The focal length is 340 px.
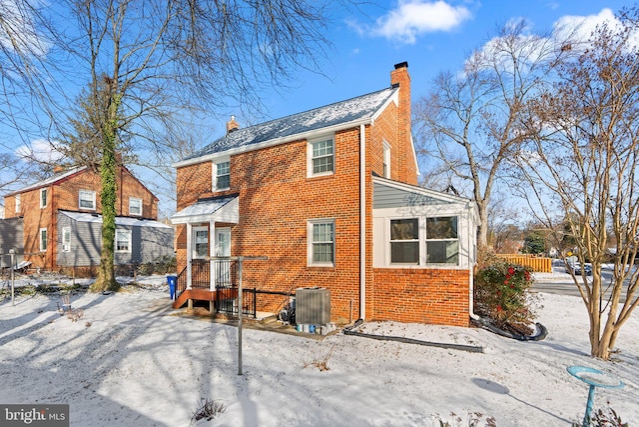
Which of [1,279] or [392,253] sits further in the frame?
[1,279]

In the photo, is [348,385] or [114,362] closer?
[348,385]

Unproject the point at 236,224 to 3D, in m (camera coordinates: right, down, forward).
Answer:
(-2.97, 0.39, 12.09)

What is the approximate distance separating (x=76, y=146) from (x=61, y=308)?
7.91 metres

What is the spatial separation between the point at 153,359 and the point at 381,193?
680 cm

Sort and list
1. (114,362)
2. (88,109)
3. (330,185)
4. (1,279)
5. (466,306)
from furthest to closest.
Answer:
(1,279) → (330,185) → (466,306) → (114,362) → (88,109)

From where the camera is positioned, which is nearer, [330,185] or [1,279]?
[330,185]

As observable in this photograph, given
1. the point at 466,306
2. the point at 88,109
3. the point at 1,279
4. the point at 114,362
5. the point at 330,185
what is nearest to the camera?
the point at 88,109

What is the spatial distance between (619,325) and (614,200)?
259cm

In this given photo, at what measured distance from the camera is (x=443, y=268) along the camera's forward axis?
877 cm

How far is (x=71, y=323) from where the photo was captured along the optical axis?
9.09m

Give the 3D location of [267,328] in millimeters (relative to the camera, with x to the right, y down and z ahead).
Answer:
(-1397, 3059, 9055)

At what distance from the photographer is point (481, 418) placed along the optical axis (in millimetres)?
4152

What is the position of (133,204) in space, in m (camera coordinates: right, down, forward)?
(-15.33, -0.74, 27.97)

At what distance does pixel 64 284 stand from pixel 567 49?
21.3 metres

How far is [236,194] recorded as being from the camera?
12266 mm

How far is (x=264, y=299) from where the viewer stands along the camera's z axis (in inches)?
442

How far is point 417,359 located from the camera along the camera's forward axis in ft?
21.2

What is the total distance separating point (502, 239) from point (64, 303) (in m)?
39.7

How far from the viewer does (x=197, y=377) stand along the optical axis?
221 inches

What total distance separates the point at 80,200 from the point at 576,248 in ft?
94.1

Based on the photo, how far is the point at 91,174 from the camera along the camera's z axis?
24.8m

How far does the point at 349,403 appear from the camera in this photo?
458 centimetres
